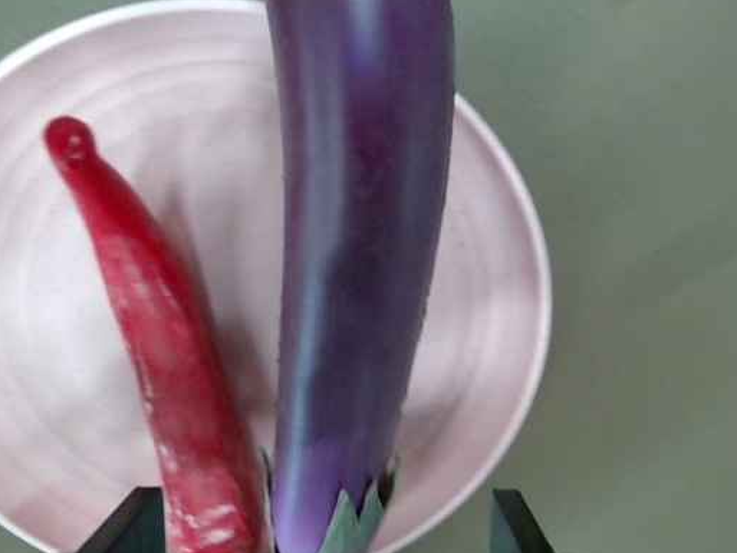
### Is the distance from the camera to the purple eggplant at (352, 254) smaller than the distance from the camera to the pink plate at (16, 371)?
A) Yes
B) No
A

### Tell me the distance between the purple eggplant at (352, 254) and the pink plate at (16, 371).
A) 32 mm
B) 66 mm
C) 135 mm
C

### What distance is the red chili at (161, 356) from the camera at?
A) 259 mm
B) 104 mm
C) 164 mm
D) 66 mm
C

